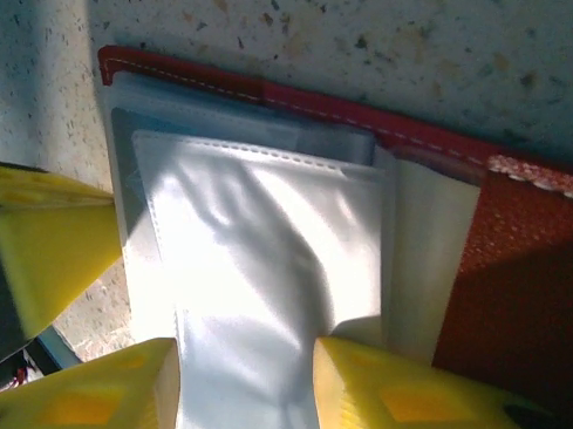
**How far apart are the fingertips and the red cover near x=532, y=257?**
~56 millimeters

